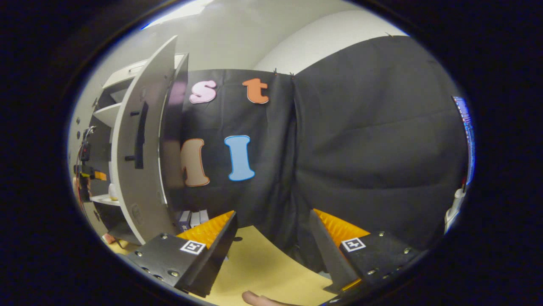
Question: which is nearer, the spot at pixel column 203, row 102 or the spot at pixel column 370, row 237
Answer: the spot at pixel column 370, row 237

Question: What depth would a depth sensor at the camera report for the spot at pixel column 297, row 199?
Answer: 0.93 m

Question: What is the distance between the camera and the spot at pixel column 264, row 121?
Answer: 0.91 m

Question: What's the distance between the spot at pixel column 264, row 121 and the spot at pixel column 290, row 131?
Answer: 0.20 m

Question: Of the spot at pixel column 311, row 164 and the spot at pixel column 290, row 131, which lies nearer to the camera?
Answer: the spot at pixel column 311, row 164

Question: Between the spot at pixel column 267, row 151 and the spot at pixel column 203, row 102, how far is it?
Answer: 0.58 m

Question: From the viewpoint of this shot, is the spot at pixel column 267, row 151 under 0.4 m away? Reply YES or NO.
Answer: NO

